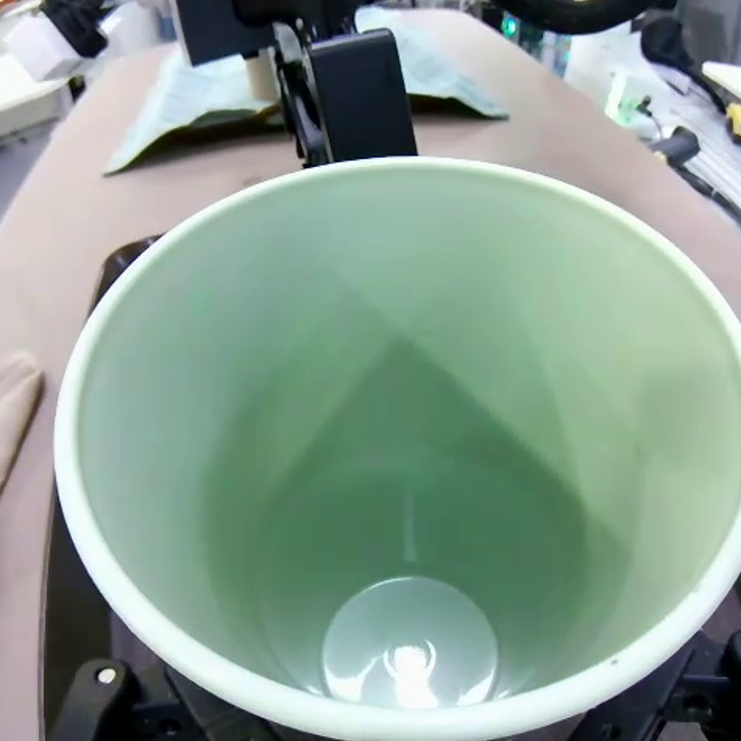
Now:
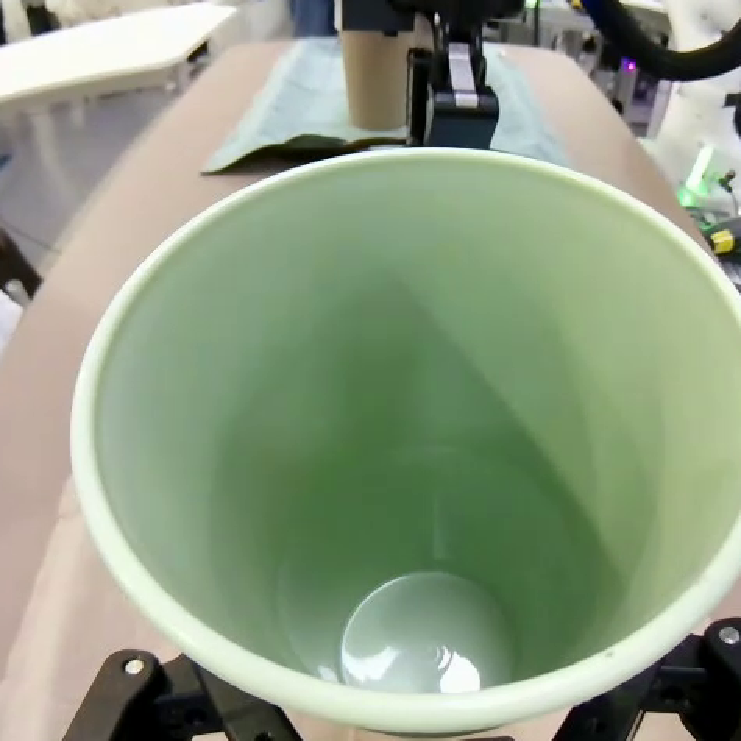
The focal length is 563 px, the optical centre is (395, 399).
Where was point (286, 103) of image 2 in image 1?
[183, 90]
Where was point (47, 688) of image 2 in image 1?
out of view
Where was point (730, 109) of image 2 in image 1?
[636, 36]
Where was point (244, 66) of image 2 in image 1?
[130, 72]
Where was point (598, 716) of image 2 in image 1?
on the gripper
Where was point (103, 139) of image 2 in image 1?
out of view
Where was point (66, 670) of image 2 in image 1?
out of view
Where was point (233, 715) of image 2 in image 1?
on the gripper
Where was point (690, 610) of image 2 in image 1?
on the gripper
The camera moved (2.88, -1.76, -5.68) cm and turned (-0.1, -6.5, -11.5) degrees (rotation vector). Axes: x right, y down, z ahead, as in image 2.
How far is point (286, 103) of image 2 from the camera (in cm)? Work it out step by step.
Match in image 1: (183, 90)
Lens distortion: too large to triangulate
Depth by eye ≈ 57.4 cm
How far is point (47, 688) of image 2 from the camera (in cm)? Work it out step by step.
Match in image 1: out of view, so can't triangulate
Depth by eye ≈ 21.2 cm
